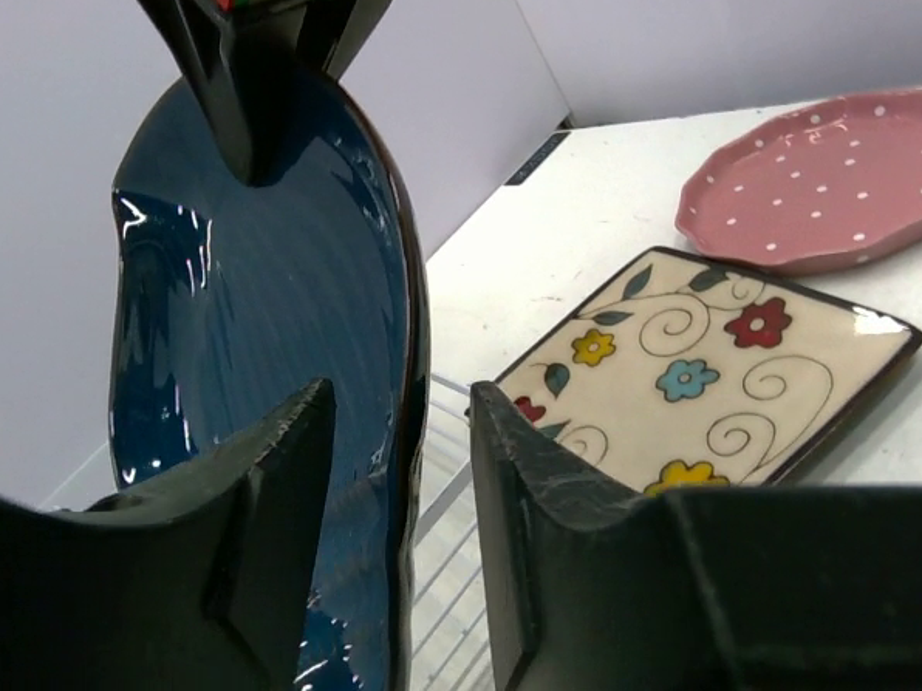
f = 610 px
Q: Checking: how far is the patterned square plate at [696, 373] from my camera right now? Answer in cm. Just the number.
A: 38.8
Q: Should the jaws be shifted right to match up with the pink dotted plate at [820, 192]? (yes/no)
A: yes
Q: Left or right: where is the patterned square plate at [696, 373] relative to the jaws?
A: right
